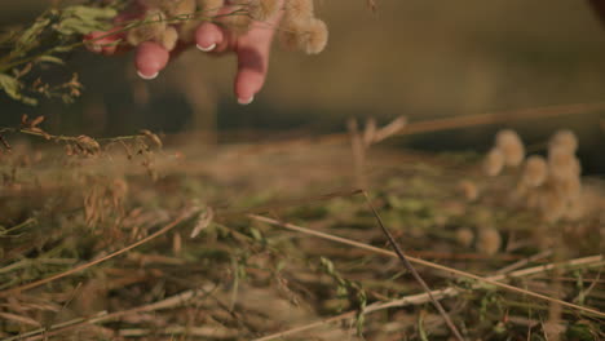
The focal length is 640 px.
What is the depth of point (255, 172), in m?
0.497
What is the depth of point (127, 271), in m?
0.321
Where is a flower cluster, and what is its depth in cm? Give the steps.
Position in the image: (542, 173)
Endpoints: (497, 140), (582, 204)
Apparent size = √((582 − 497)² + (204 − 140)²) = 106 px
Real size ≈ 6.0 cm
Depth = focal length × real size / apparent size = 640 × 6.0 / 106 = 36.2 cm
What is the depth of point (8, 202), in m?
0.330
